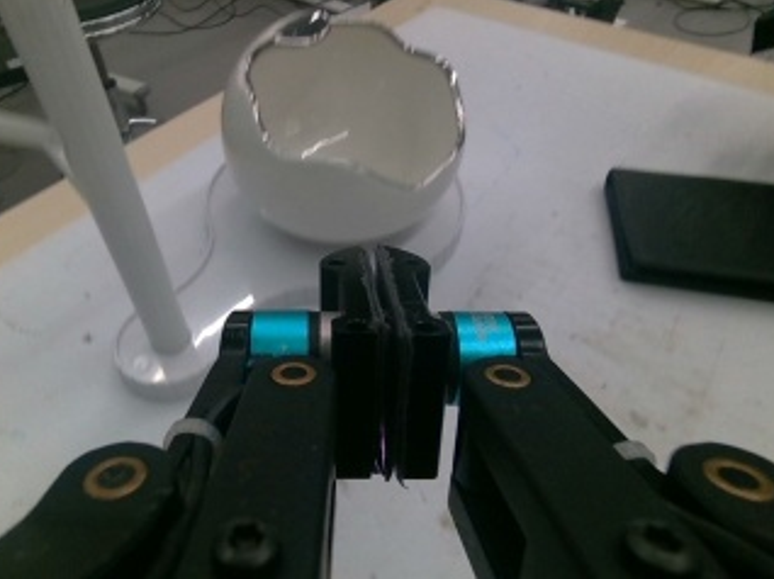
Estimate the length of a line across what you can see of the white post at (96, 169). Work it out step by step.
True size ≈ 2.1 cm
Endpoints: (71, 180), (125, 157)
Apparent size = √((125 − 71)² + (180 − 157)²) = 59 px
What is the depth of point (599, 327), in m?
0.29
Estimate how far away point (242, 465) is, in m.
0.06
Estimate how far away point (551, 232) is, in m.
0.34
